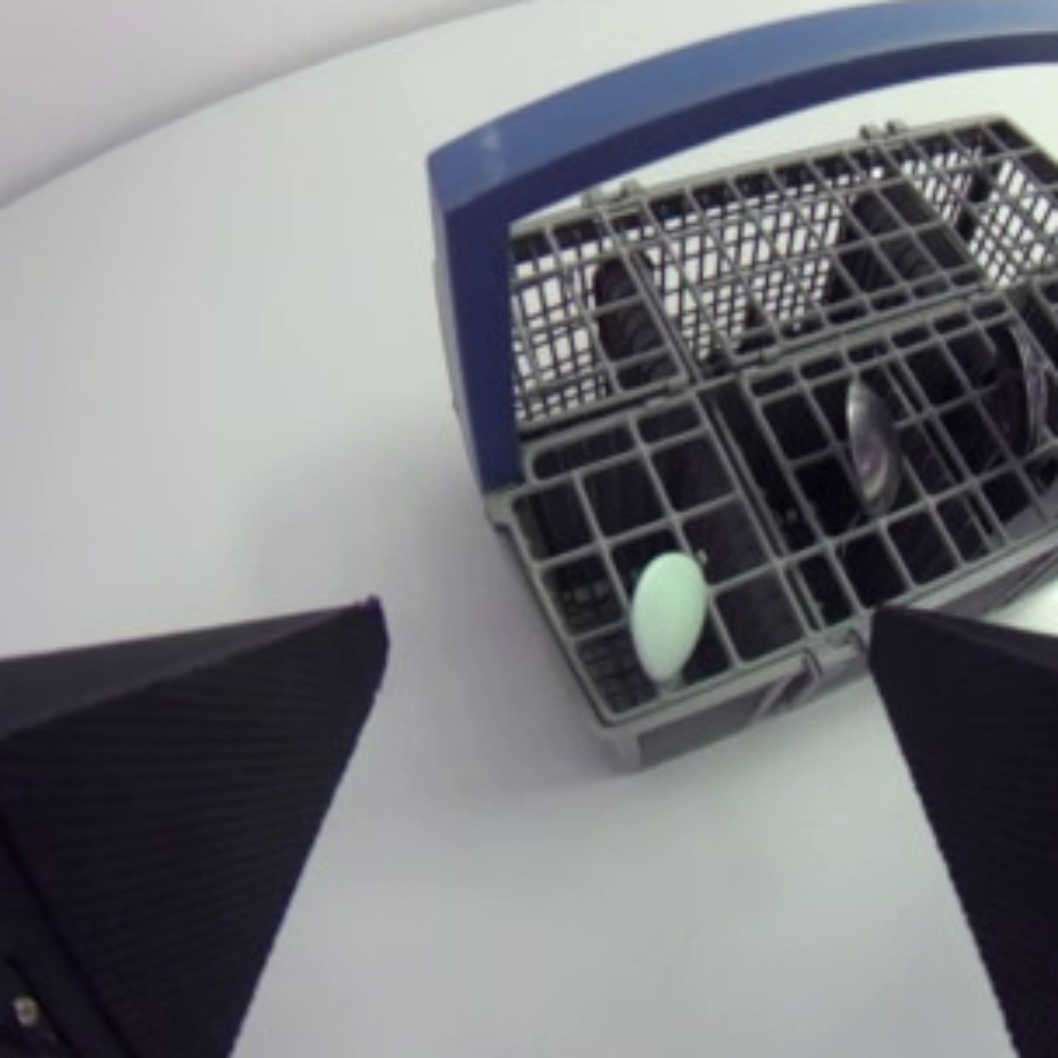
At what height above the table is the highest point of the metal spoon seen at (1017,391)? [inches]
5.3 in
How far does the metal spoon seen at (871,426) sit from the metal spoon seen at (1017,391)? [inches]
2.0 in
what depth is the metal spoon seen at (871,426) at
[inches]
6.5 in
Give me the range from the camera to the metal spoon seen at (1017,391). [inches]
7.2 in
